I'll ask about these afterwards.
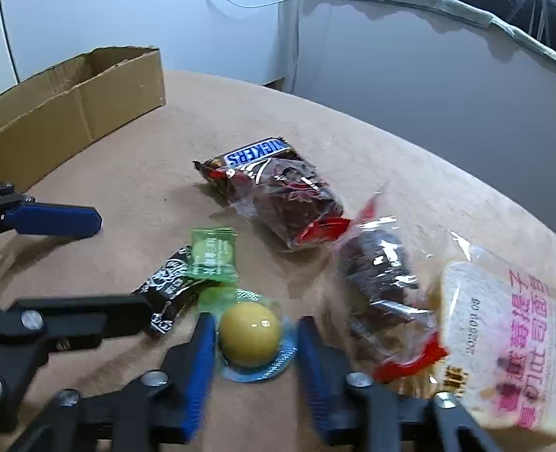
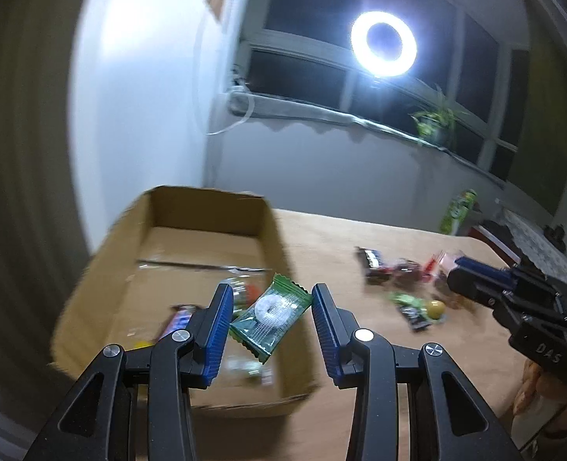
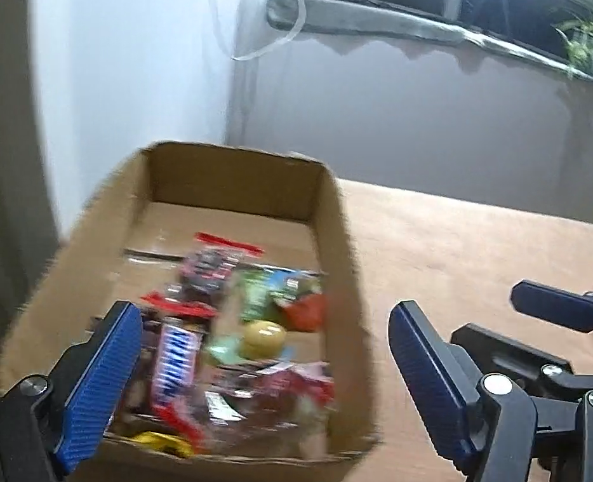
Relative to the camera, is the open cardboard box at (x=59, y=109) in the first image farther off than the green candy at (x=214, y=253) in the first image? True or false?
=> True.
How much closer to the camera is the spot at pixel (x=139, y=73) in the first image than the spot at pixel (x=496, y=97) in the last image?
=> 20.9 inches.
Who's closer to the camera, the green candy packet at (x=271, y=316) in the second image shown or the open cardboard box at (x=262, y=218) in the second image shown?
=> The green candy packet.
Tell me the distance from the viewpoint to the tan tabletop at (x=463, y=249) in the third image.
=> 14.6 inches.
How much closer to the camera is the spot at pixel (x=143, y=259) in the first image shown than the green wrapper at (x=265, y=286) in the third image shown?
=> 4.5 inches.
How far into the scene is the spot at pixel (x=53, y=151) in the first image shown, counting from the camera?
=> 7.6 inches.
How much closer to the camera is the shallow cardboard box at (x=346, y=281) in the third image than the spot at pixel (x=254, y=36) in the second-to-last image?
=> 33.8 inches.
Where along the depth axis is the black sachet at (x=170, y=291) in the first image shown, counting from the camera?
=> 4.9 inches.
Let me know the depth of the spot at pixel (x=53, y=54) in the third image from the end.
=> 10.1 inches.
